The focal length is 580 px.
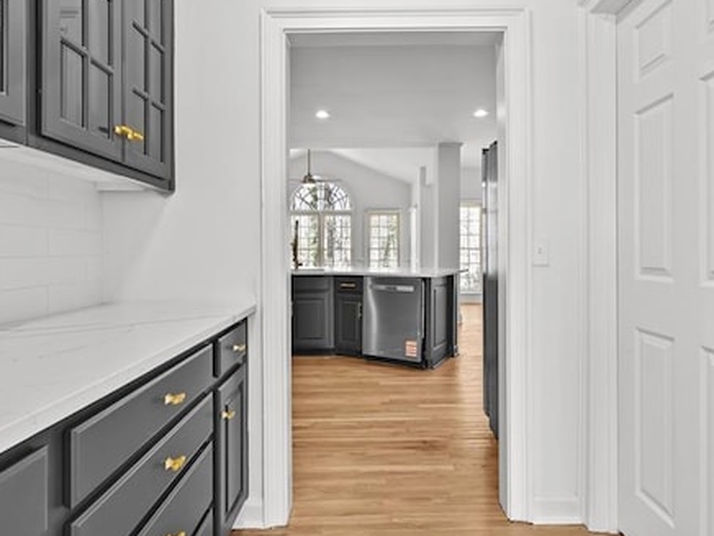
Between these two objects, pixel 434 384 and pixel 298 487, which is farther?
pixel 434 384

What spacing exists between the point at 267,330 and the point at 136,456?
1106 millimetres

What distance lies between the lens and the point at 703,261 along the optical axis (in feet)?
5.57

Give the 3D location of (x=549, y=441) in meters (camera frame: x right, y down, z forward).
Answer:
(0.79, 0.71, 2.38)

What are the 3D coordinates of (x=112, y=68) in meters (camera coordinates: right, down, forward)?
(-0.74, -0.61, 1.74)

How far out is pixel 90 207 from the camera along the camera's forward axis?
227 cm

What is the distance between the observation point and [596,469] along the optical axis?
2290mm

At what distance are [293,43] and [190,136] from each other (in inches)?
23.7

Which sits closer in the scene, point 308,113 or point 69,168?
point 69,168

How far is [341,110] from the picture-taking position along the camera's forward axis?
5.90m

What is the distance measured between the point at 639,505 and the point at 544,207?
116 cm

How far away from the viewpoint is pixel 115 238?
237 cm

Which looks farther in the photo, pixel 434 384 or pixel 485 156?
pixel 434 384

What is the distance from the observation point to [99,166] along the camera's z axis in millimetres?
1709

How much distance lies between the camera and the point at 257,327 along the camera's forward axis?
2.36 m

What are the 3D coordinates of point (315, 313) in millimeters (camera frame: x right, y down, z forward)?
(-450, 490, 6240)

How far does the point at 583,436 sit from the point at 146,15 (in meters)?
2.30

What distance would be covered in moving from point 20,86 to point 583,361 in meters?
2.11

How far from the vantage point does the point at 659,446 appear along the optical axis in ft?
6.49

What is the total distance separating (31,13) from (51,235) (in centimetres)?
87

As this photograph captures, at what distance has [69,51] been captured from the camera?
149 cm

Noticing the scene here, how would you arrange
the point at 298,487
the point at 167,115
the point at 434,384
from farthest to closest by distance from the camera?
the point at 434,384 → the point at 298,487 → the point at 167,115

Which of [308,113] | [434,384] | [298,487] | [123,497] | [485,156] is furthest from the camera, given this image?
[308,113]
